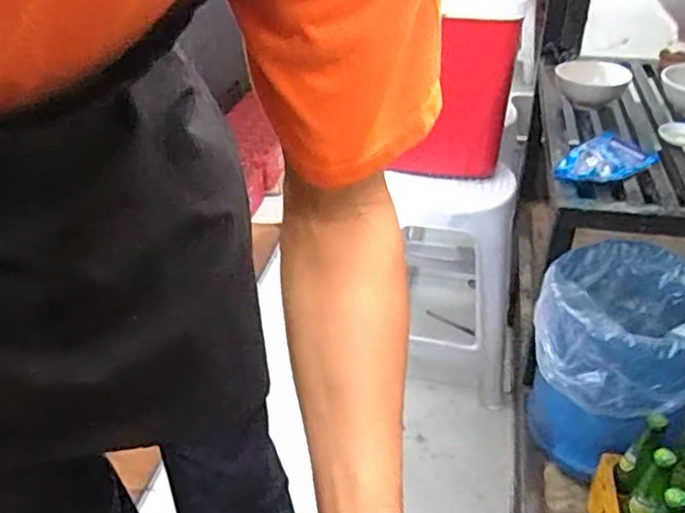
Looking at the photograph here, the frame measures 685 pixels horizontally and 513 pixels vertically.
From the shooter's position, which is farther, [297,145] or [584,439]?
[584,439]

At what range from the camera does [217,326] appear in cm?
60.8

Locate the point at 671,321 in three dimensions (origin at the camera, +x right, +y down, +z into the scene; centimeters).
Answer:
(52.0, 10.3, 103.4)

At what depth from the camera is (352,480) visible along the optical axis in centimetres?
36.6

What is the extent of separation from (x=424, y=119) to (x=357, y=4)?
9.5 cm

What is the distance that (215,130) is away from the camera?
581mm

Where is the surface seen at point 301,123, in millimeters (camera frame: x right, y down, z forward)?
(-21, -68, 333)

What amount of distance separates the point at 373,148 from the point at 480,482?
1023 mm

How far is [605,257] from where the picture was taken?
3.565ft

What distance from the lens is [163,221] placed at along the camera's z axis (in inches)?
22.05

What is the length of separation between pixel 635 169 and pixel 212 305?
2.784ft

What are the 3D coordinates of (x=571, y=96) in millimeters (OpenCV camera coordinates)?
(473, -330, 1352)

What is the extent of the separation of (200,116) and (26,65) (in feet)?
0.924

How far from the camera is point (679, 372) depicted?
2.863 ft

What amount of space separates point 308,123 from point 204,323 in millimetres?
321

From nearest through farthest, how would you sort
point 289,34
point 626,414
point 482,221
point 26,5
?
1. point 26,5
2. point 289,34
3. point 626,414
4. point 482,221

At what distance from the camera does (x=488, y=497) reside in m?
1.194

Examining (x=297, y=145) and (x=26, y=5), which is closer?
(x=26, y=5)

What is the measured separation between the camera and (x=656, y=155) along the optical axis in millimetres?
1169

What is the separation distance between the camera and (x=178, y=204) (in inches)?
22.14

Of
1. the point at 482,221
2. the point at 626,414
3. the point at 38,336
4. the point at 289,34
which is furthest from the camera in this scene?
the point at 482,221

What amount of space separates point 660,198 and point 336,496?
90.0 cm

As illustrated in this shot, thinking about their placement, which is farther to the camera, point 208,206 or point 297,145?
point 208,206
